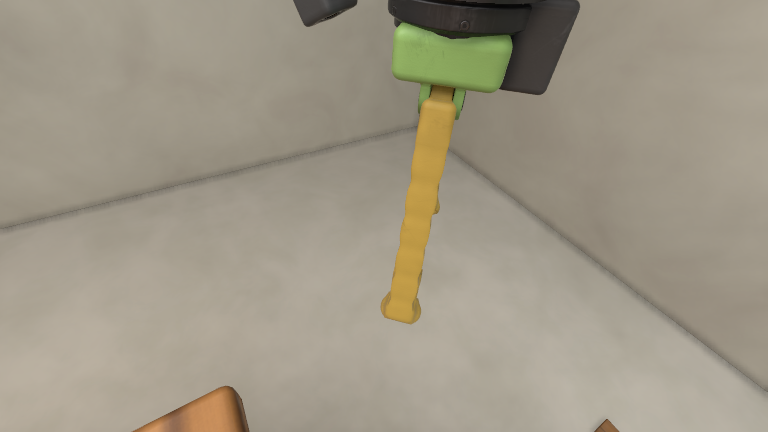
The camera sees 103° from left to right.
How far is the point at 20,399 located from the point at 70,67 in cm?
109.1

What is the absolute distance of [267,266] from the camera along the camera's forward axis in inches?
49.32

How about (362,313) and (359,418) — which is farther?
(362,313)

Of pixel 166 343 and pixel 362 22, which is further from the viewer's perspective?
pixel 362 22

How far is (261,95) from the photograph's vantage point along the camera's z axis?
1520 mm

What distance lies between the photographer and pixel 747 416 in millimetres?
950

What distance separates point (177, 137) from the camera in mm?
1444

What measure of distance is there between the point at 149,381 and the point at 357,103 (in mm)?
1565

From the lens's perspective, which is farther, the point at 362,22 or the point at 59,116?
the point at 362,22

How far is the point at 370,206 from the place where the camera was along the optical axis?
5.083 ft

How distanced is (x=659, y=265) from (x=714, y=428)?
507 millimetres

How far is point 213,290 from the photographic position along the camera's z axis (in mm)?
1161

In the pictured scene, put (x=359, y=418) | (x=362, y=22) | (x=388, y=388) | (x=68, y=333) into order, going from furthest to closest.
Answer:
(x=362, y=22) → (x=68, y=333) → (x=388, y=388) → (x=359, y=418)

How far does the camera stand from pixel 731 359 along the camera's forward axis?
3.469 feet

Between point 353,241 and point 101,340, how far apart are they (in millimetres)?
913

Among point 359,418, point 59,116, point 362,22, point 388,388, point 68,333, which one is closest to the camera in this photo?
point 359,418

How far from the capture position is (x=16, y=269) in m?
1.178

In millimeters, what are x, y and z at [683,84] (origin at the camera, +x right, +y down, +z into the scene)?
(911, -400, 941)

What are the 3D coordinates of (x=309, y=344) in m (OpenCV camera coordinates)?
(-0.249, 0.430, 1.035)

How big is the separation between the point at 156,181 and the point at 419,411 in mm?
1551

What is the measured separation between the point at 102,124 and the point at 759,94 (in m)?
2.199

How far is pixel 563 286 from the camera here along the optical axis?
1263 millimetres

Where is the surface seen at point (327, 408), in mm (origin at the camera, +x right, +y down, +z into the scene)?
(-165, 562, 903)
